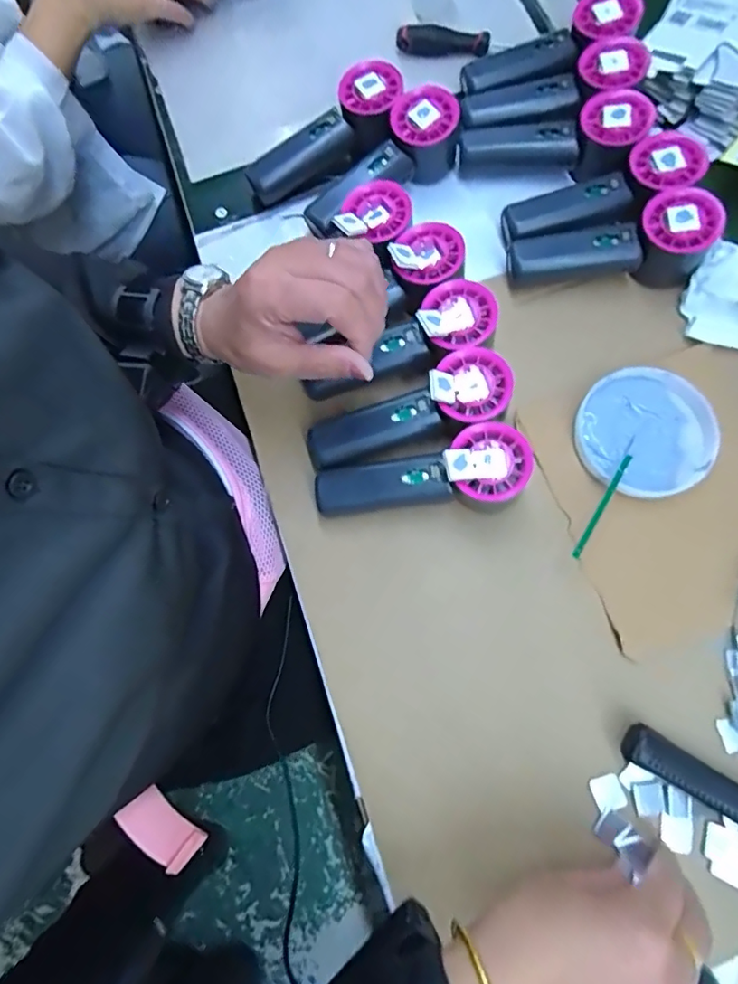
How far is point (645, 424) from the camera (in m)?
0.40
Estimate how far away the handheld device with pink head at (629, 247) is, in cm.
44.5
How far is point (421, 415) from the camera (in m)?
0.38
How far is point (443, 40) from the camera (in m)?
0.52
